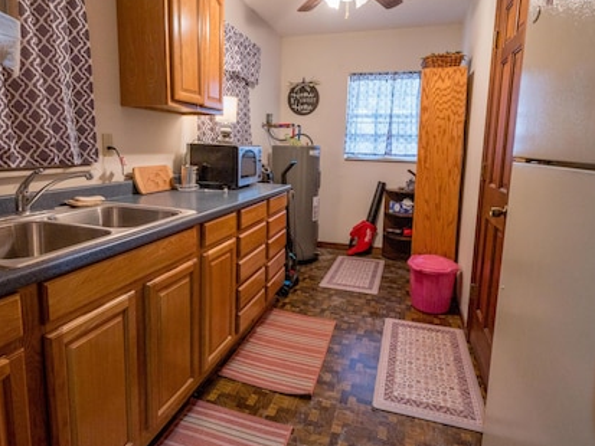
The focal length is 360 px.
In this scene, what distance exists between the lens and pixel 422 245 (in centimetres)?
318

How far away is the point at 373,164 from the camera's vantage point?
4.09m

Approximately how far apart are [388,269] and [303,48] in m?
2.65

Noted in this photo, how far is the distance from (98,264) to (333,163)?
11.2 feet

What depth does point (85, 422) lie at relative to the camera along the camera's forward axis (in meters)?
1.07

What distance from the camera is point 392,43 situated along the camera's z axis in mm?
3790

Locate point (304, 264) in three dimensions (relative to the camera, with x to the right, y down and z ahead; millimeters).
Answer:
(66, 412, 3782)

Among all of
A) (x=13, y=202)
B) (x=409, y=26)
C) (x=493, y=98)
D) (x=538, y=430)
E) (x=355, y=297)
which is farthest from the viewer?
(x=409, y=26)

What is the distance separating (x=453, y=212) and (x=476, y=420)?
5.74ft

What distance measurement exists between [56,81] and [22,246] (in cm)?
72

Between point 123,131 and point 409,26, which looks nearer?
point 123,131

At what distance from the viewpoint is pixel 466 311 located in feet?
8.13

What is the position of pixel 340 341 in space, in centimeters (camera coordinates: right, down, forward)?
(26, 73, 233)

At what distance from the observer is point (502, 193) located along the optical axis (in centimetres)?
181

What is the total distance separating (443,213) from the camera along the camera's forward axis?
10.1ft

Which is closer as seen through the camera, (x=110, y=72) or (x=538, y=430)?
(x=538, y=430)

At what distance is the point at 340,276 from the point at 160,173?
1.94m

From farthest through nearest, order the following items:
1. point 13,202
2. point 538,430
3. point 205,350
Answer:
point 205,350 → point 13,202 → point 538,430

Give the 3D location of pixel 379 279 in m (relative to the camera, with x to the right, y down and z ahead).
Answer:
(0.75, 0.51, 3.40)

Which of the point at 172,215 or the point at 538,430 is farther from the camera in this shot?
the point at 172,215

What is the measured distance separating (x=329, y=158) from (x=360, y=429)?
10.1 feet

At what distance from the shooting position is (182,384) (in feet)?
5.14

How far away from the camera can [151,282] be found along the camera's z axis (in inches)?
50.8
